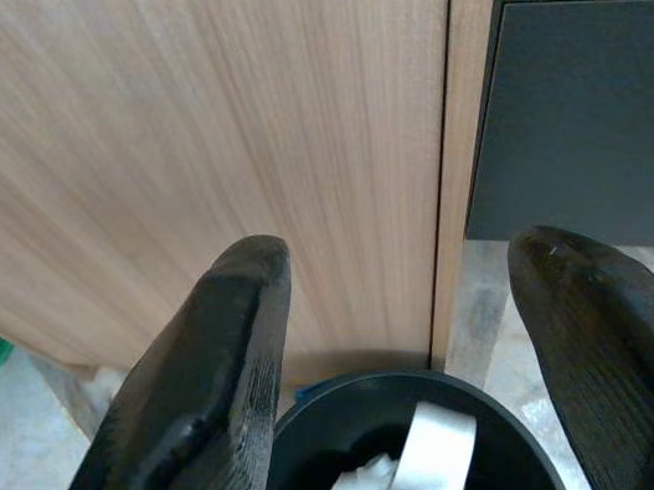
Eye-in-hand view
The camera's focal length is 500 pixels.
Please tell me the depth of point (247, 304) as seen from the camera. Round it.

7 cm

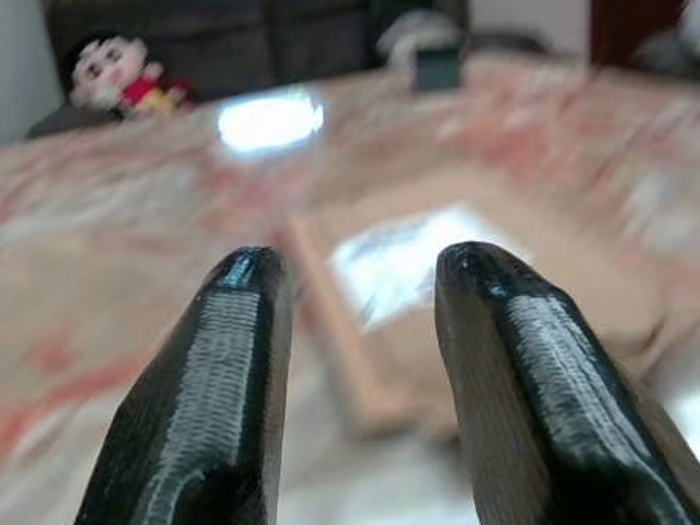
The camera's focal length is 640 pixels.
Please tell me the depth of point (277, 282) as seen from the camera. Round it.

8 cm

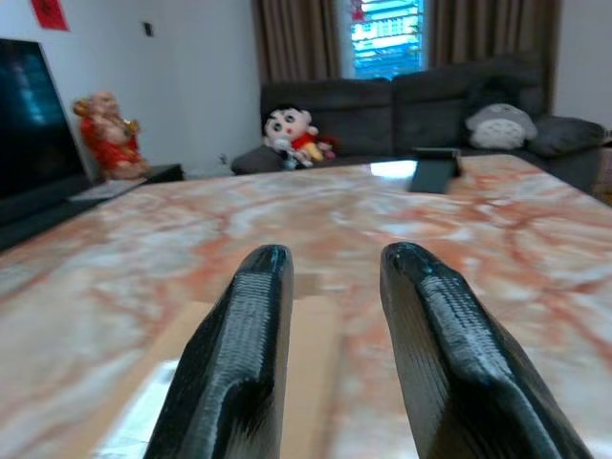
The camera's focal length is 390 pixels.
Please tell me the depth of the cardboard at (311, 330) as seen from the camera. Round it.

30 cm

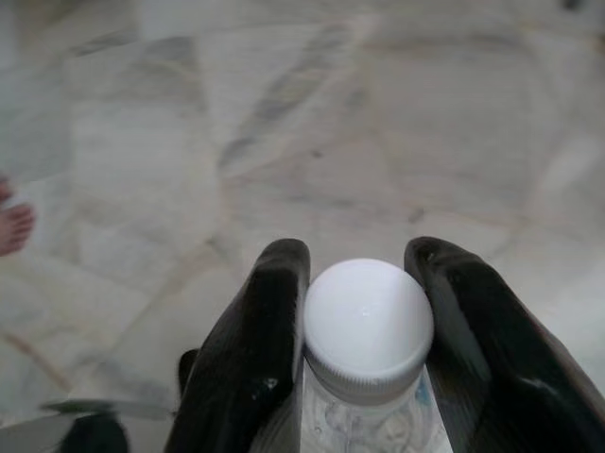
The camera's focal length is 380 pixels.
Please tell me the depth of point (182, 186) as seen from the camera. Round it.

82 cm

